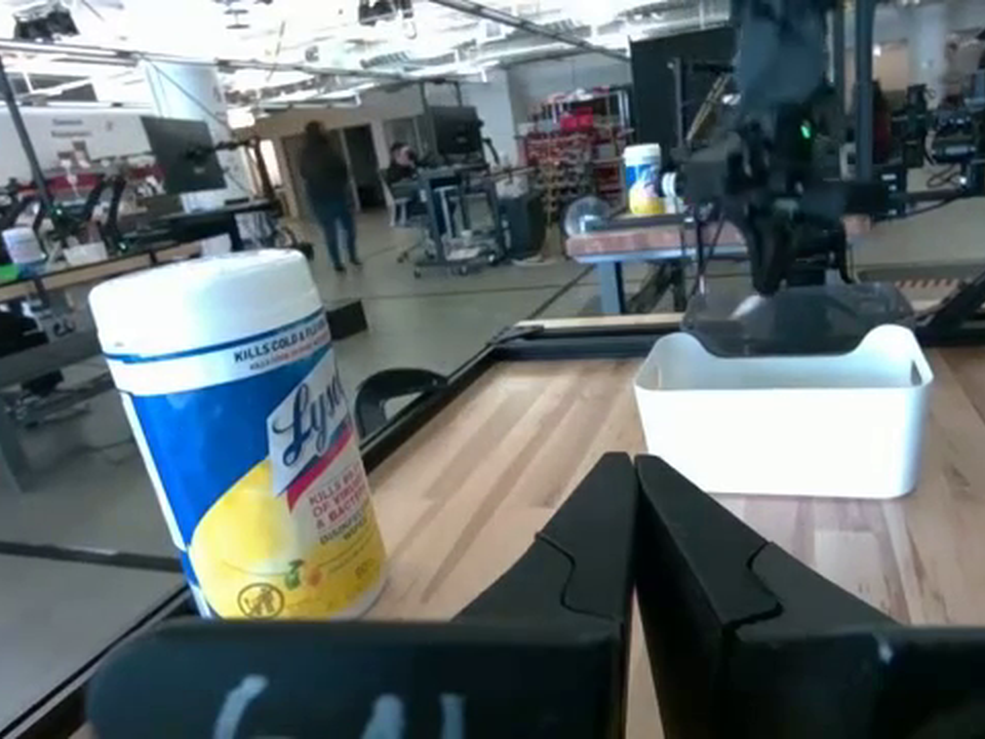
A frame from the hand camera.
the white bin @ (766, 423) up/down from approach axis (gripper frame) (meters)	down: 0.120
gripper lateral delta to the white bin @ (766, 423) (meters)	right: 0.108
